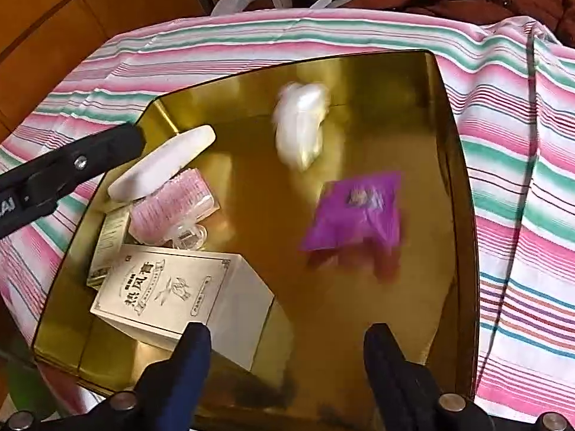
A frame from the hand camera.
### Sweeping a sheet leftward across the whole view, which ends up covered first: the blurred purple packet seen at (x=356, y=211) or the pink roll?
the blurred purple packet

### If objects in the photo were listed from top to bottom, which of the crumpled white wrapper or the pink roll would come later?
the pink roll

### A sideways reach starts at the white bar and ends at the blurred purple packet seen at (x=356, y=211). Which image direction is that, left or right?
right

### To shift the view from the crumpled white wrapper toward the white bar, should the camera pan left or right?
left

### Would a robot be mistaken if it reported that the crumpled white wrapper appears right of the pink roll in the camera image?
no

